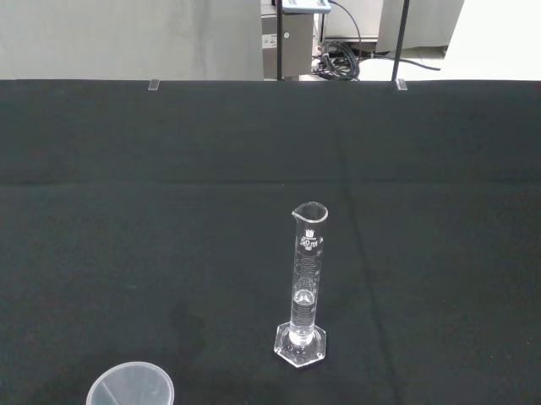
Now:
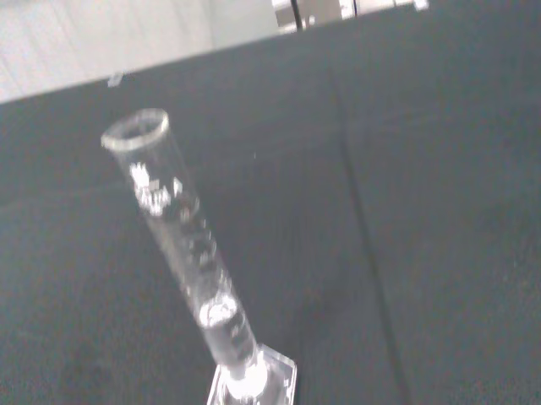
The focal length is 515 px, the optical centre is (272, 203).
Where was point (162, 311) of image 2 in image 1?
[232, 287]
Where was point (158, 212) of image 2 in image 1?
[309, 249]
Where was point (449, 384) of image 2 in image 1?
[409, 353]
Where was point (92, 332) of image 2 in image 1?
[185, 293]
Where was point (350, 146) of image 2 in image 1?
[351, 191]
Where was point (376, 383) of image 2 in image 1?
[370, 348]
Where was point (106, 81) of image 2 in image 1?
[146, 85]
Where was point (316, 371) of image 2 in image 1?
[335, 337]
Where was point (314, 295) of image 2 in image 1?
[331, 292]
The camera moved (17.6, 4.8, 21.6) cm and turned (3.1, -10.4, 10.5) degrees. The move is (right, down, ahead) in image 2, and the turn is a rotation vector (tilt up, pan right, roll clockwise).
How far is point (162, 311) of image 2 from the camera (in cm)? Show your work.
Same point in image 1: (232, 287)
Lens distortion: small
Corrected for the turn = (232, 287) rotated by (-3.1, 10.4, -10.5) degrees = (344, 314)
Parallax in x = 344 - 162 = 182 px
Pixels from centre = 344 - 272 = 72 px
Depth = (focal length * move right - pixels from centre * move ahead) / parallax = (515 * 17.6 - 72 * 21.6) / 182 = (9064 - 1555.2) / 182 = 7508.8 / 182 = 41.3 cm
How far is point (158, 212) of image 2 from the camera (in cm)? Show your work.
Same point in image 1: (309, 249)
Lens distortion: small
Corrected for the turn = (309, 249) rotated by (-3.1, 10.4, -10.5) degrees = (416, 262)
Parallax in x = 416 - 158 = 258 px
Pixels from centre = 416 - 272 = 144 px
Depth = (focal length * move right - pixels from centre * move ahead) / parallax = (515 * 17.6 - 144 * 21.6) / 258 = (9064 - 3110.4) / 258 = 5953.6 / 258 = 23.1 cm
